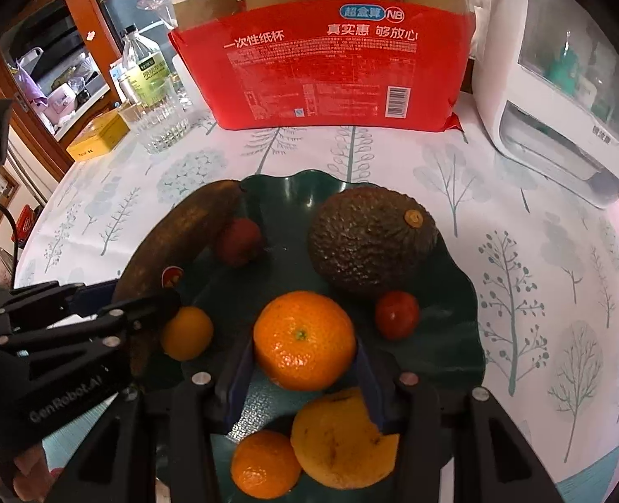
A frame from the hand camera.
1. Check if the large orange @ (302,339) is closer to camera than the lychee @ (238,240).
yes
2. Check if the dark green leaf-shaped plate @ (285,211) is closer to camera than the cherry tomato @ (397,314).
no
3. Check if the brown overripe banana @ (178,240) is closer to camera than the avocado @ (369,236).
no
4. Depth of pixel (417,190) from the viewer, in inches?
7.8 in
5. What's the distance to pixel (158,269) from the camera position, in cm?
12.6 cm
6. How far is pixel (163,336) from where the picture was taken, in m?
0.126 m
